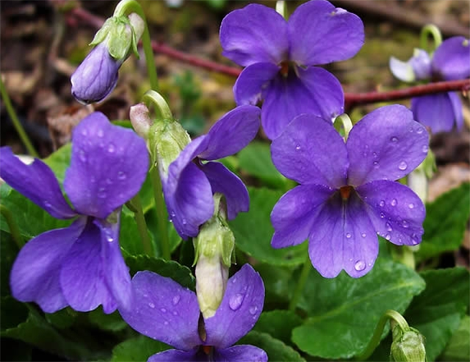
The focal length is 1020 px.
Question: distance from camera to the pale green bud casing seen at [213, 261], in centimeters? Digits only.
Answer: 12.0

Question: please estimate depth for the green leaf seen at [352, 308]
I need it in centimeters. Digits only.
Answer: 14.9

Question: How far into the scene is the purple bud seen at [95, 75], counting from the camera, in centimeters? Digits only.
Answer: 12.6

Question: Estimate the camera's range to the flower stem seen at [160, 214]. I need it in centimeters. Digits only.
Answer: 13.8

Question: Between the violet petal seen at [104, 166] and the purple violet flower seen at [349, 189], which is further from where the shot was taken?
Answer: purple violet flower

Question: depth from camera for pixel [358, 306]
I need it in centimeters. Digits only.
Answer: 14.9

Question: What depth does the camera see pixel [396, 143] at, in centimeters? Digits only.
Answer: 12.6

